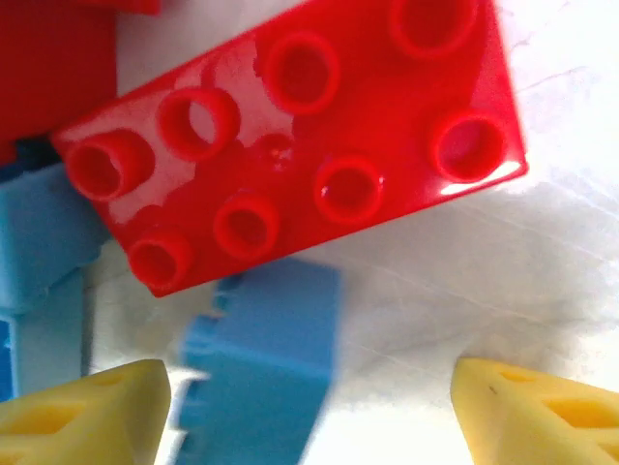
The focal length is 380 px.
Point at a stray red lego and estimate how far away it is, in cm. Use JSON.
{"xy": [340, 120], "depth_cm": 5.1}
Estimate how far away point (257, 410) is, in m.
0.064
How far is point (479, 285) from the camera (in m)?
0.080
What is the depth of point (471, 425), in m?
0.084
